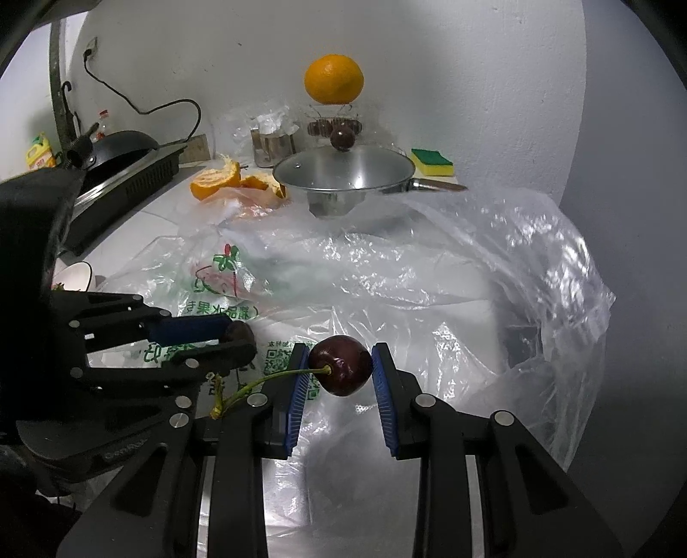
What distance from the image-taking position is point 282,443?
64 millimetres

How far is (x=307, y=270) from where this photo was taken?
16.8cm

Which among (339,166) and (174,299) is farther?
(339,166)

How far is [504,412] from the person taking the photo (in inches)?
2.51

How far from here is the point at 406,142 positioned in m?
0.48

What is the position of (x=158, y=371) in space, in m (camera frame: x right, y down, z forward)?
(-0.082, 0.041, 0.094)

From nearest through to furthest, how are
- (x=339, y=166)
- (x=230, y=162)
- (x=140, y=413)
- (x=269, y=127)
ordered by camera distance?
(x=140, y=413) < (x=339, y=166) < (x=230, y=162) < (x=269, y=127)

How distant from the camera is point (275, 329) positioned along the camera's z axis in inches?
7.96

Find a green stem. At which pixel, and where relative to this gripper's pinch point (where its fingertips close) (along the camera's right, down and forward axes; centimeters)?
(287, 373), offset (-2.0, -0.2, -3.6)

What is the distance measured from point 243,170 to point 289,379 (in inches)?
19.83

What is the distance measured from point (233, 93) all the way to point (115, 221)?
0.40 meters

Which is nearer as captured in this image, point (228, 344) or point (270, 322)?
point (228, 344)

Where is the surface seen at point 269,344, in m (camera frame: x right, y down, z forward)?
(-0.054, 0.049, 0.193)

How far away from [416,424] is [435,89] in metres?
0.55

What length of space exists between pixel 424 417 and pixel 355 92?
426 mm

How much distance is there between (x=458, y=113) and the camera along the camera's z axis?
0.41 m

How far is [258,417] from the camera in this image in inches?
2.77

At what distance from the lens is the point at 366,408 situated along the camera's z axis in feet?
0.51
